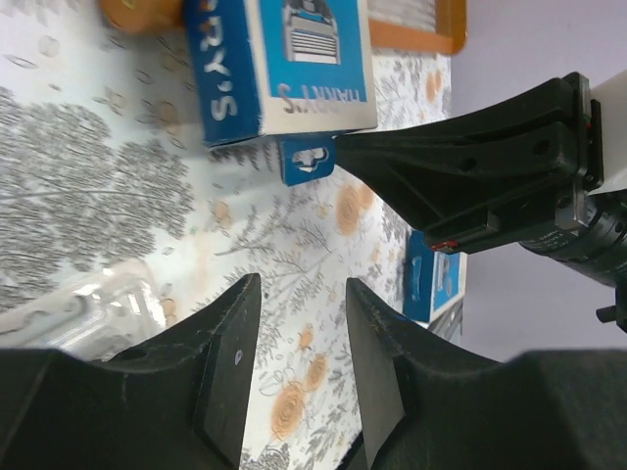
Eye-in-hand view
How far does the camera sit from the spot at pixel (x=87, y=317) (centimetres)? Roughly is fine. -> About 16 cm
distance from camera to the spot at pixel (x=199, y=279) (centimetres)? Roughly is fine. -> About 21 cm
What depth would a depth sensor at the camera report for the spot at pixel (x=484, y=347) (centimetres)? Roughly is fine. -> About 76 cm
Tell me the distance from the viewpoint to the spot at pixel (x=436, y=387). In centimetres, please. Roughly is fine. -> About 5 cm
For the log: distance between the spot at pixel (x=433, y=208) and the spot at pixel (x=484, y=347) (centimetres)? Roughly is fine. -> About 65 cm
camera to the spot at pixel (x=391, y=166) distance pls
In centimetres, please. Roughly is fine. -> About 22 cm
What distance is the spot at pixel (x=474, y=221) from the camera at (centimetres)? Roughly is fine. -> About 21 cm
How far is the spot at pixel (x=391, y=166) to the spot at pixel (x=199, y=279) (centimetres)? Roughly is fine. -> About 12 cm
